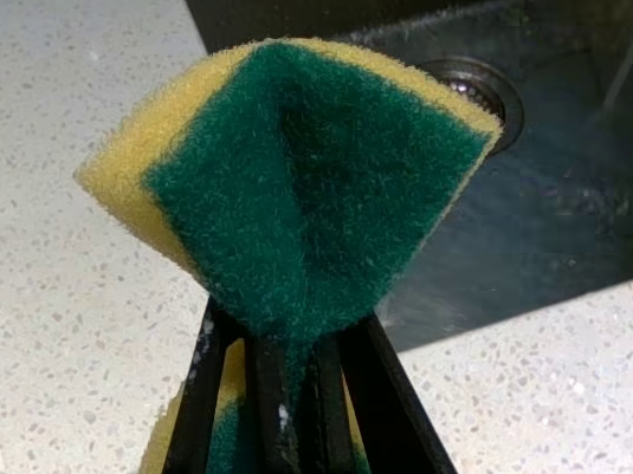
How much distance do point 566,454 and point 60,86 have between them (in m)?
0.308

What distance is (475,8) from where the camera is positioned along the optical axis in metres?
0.785

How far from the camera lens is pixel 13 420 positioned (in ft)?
1.010

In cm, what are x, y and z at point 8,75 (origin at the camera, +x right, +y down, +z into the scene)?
(-17.0, -9.0, 41.4)

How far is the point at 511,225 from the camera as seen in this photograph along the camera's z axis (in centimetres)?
64.5

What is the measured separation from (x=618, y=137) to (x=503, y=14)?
169 mm

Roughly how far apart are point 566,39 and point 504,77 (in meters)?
0.081

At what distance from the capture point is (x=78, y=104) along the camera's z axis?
15.98 inches

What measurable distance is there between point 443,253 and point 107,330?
348 millimetres

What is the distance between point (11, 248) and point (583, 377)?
26.5 cm

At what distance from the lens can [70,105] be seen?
405 millimetres

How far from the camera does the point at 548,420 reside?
12.86 inches

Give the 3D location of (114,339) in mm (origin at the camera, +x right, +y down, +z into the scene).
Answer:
(-91, 46, 333)

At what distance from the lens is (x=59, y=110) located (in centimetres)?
40.3

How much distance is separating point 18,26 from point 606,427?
36.9 cm

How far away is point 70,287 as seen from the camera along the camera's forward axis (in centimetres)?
34.5

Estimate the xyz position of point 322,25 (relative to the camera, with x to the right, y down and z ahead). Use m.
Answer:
(0.002, -0.195, 0.738)

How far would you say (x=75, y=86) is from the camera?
1.352 ft
